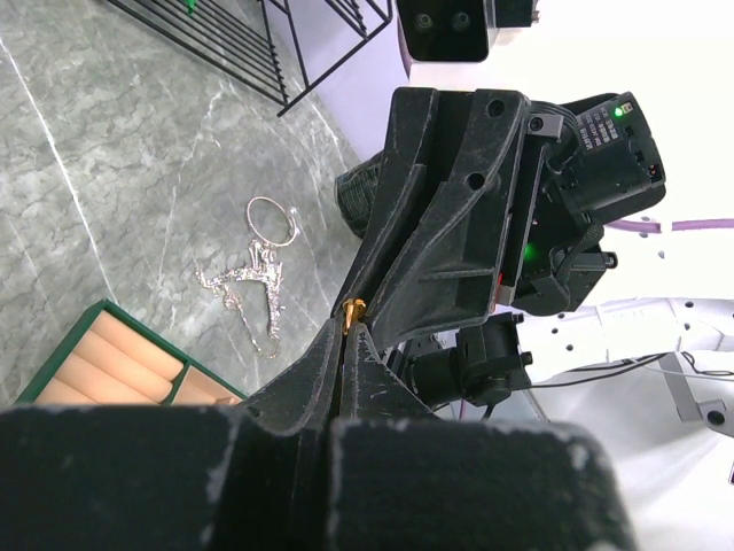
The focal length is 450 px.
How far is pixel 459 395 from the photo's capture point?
51.5 centimetres

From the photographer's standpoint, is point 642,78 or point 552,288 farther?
point 642,78

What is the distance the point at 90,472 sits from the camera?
3.1 centimetres

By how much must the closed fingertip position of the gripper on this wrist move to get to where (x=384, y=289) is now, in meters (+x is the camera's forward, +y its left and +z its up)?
(0.007, -0.013, 0.014)

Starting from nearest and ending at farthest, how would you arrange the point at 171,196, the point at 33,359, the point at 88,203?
1. the point at 33,359
2. the point at 88,203
3. the point at 171,196

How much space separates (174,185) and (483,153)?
0.937 ft

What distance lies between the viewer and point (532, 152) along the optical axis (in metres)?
0.193

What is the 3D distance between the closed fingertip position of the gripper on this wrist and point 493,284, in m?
0.075

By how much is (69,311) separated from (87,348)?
1.34 inches

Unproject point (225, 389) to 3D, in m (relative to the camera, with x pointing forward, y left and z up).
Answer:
(0.317, 0.099, -0.079)

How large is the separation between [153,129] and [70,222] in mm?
124

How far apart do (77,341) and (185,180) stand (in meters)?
0.180

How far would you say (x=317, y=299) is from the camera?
0.472 meters

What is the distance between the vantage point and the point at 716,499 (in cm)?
92.6

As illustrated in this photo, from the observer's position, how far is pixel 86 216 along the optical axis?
0.301 meters

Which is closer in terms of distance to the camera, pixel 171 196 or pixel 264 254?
pixel 171 196

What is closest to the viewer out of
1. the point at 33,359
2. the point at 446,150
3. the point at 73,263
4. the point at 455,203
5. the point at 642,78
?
the point at 455,203

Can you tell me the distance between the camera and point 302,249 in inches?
18.97

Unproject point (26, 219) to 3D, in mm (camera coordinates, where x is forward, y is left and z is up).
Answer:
(269, 206, 36)

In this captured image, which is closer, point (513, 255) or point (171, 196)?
point (513, 255)

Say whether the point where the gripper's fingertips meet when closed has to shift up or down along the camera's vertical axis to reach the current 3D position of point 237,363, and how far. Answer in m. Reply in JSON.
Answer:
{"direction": "down", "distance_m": 0.051}

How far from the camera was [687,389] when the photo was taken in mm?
740

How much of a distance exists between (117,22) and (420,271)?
388mm

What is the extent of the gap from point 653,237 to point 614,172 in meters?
0.126

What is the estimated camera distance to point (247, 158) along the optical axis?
46.0cm

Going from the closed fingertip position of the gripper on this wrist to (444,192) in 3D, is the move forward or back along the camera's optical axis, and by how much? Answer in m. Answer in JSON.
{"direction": "forward", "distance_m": 0.025}

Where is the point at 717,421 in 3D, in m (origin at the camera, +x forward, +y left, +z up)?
(0.716, -0.568, -0.231)
